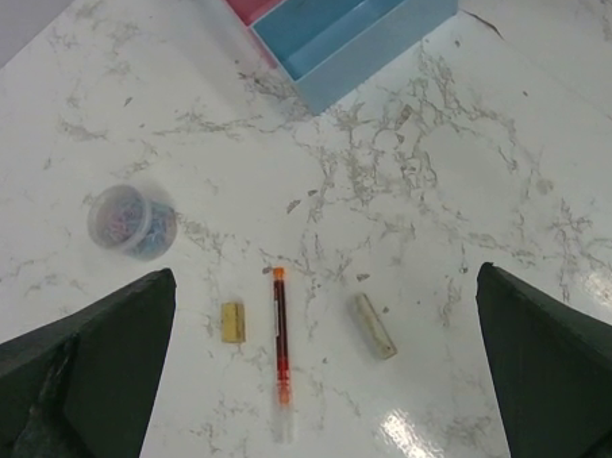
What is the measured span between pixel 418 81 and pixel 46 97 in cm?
41.3

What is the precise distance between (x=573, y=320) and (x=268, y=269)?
1.250 ft

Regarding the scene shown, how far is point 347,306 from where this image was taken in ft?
1.450

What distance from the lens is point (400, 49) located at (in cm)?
47.8

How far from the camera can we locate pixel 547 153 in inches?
16.72

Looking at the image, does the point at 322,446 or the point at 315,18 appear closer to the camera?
the point at 322,446

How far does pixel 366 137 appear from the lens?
18.71 inches

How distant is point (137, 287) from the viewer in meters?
0.127

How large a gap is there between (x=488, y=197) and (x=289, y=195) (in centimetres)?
17.3

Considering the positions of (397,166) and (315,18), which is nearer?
(397,166)

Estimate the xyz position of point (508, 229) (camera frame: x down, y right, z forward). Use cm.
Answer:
(0.0, 16.3, 41.9)

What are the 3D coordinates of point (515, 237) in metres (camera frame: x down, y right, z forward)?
(0.006, 0.168, 0.416)

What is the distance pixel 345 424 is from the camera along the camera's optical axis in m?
0.418

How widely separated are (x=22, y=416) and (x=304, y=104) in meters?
0.450

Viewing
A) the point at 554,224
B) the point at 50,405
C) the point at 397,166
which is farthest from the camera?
the point at 397,166

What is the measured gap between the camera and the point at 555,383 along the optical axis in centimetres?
9.7

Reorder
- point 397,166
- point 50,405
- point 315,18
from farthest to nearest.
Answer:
point 315,18
point 397,166
point 50,405

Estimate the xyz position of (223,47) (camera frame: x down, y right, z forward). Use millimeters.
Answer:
(-188, -85, 547)

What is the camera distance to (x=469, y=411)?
15.55 inches

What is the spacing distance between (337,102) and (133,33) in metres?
0.260

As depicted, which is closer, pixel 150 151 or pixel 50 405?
pixel 50 405

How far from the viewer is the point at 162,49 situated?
570mm

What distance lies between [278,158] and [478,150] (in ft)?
0.591
